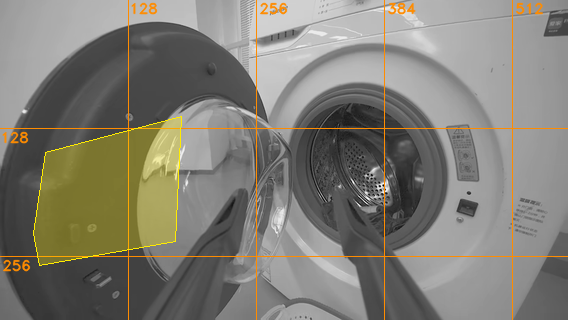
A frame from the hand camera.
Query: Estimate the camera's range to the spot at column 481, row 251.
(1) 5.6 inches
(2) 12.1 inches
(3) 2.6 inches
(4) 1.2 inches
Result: (2)
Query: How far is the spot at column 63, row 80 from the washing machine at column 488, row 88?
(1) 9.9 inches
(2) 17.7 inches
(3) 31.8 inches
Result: (2)
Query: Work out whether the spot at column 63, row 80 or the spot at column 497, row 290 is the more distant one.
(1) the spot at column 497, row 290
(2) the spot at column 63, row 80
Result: (1)
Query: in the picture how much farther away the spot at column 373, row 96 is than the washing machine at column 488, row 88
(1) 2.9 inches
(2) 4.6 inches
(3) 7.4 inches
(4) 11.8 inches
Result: (2)
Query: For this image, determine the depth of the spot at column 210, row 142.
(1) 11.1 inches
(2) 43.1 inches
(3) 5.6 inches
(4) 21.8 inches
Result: (1)
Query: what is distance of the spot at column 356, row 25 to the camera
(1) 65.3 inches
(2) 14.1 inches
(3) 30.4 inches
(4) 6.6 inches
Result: (2)
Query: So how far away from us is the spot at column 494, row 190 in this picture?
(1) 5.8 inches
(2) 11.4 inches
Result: (2)
